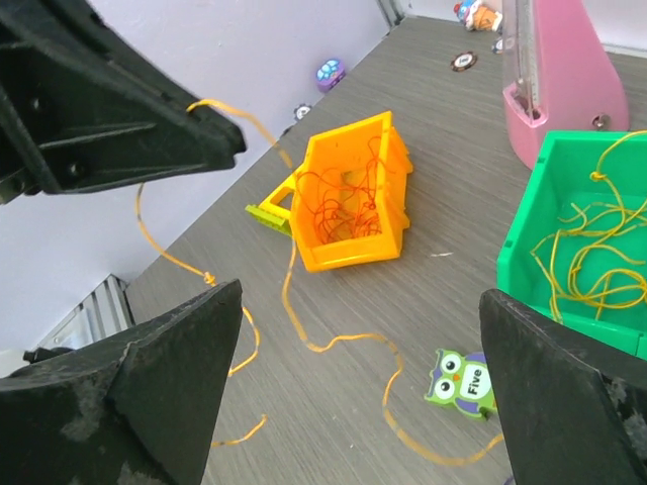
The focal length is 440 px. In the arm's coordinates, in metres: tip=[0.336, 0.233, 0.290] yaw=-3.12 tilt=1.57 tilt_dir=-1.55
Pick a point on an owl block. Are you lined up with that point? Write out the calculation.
Owl block: at (461, 388)
Where the gripper would land if lowered straight down: (514, 463)
Gap right in the picture ≈ -0.030 m
Gap up in the picture ≈ 0.059 m
Picture right, in the arm's axes = (cos(yaw), sin(yaw)) = (cos(-3.12), sin(-3.12)) = (-1.000, -0.022)
Picture up, in the arm's axes = (-sin(yaw), cos(yaw)) = (0.022, -1.000)
Move = gap right × picture right + gap up × picture up = -0.030 × (-1.000, -0.022) + 0.059 × (0.022, -1.000) = (0.031, -0.058) m
New position = tip + move = (0.336, 0.233) + (0.031, -0.058) = (0.367, 0.175) m
Length of the move = √(0.031² + (-0.058)²) = 0.066 m
Lined up (within 0.02 m)? 0.066 ≥ 0.02, so no
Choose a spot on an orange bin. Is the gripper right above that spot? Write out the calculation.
Orange bin: at (348, 214)
Where the gripper would land if lowered straight down: (514, 463)
Gap right in the picture ≈ -0.149 m
Gap up in the picture ≈ 0.312 m
Picture right, in the arm's axes = (cos(yaw), sin(yaw)) = (cos(-3.12), sin(-3.12)) = (-1.000, -0.022)
Picture up, in the arm's axes = (-sin(yaw), cos(yaw)) = (0.022, -1.000)
Move = gap right × picture right + gap up × picture up = -0.149 × (-1.000, -0.022) + 0.312 × (0.022, -1.000) = (0.156, -0.309) m
New position = tip + move = (0.336, 0.233) + (0.156, -0.309) = (0.492, -0.076) m
Length of the move = √(0.156² + (-0.309)²) = 0.346 m
Lined up (within 0.02 m)? 0.346 ≥ 0.02, so no
